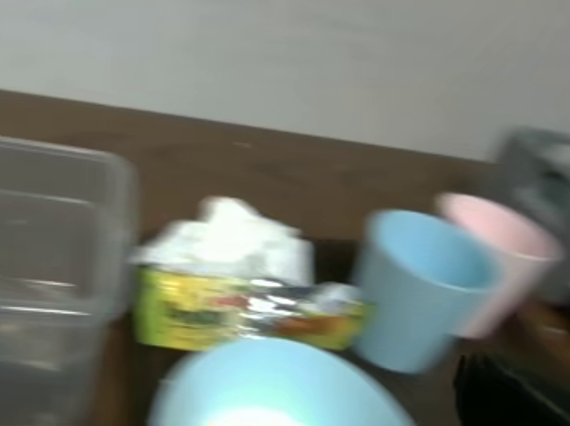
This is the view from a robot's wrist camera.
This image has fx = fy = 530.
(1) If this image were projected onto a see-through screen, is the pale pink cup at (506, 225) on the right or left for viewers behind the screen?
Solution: left
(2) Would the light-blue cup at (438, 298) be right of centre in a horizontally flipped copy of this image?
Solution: no
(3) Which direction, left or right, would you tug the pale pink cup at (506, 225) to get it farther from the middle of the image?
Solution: right
